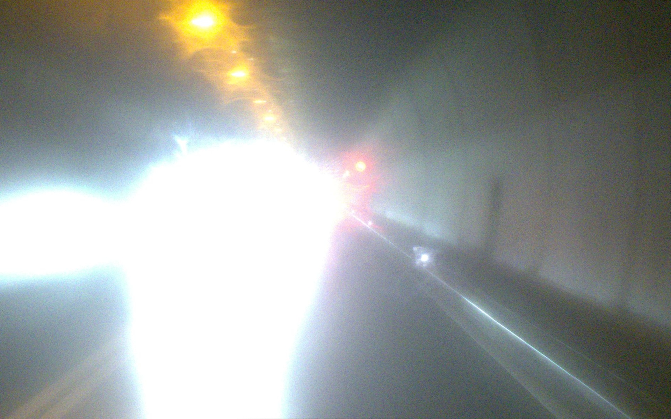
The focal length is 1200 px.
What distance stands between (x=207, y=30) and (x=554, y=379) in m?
16.8

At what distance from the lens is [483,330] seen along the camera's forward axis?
12867 mm

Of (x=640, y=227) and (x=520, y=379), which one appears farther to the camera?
(x=640, y=227)

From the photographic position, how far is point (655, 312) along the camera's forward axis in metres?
11.2

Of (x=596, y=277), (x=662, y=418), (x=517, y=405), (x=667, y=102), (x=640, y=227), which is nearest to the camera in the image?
(x=662, y=418)

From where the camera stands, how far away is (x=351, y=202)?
32.7 m

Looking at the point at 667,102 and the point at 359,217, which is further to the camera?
the point at 359,217

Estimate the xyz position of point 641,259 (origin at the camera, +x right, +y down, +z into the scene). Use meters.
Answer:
(3.21, 0.57, 12.48)

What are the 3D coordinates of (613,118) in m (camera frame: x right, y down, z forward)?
(3.20, -0.98, 13.64)

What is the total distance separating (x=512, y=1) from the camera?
18.1 metres

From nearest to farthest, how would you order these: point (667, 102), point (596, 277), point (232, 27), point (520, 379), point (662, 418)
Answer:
point (662, 418), point (520, 379), point (667, 102), point (596, 277), point (232, 27)

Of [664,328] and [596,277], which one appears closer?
[664,328]

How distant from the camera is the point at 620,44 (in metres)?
13.5

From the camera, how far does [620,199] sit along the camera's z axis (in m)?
13.2

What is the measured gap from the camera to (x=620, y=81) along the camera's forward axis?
13488 mm

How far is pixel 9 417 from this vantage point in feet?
25.1

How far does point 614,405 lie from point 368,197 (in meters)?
24.8

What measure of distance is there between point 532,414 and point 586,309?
18.7 feet

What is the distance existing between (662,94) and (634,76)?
1.11 meters

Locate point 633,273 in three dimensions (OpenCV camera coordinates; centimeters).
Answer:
(311, 70, 1241)

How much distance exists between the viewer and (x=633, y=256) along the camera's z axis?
40.7 ft

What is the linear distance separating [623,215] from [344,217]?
783 inches

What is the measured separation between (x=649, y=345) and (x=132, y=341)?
4.93 meters
